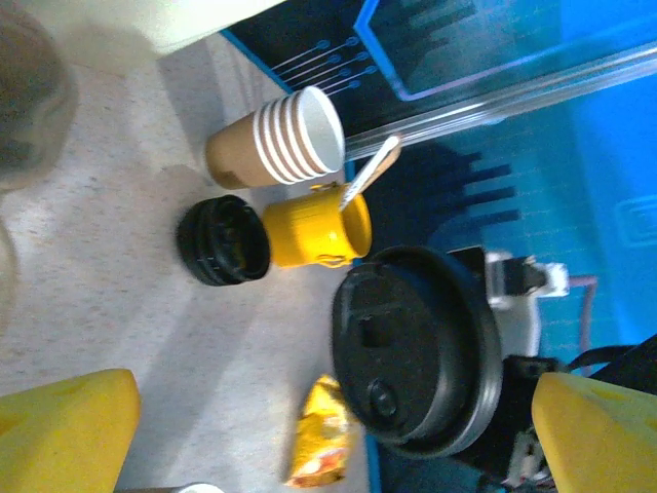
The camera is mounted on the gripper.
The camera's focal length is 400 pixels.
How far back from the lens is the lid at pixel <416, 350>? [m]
0.148 metres.
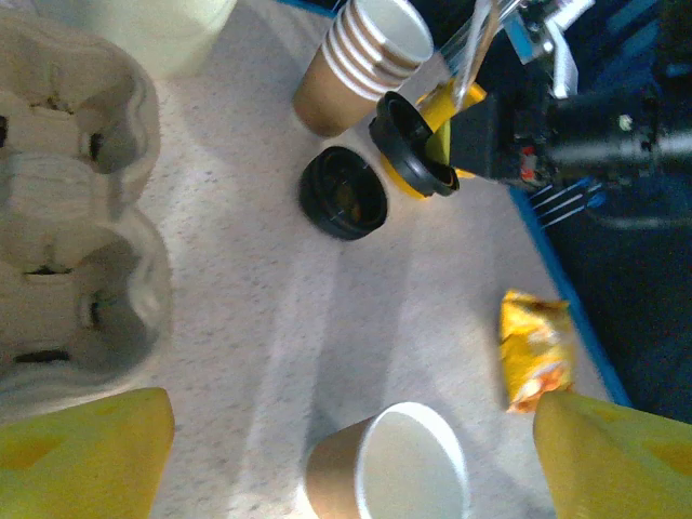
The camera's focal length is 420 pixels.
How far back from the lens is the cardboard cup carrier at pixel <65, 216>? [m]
0.206 metres.
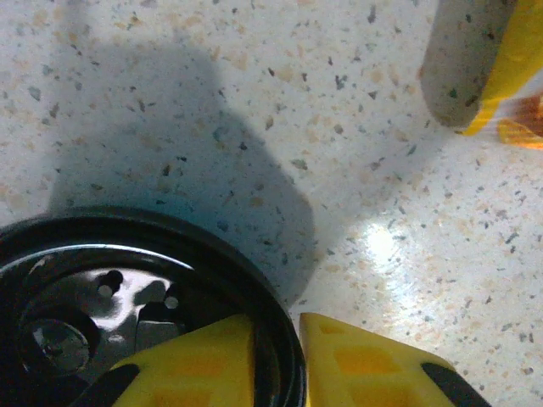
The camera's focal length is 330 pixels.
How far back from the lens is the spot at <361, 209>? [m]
0.092 metres.
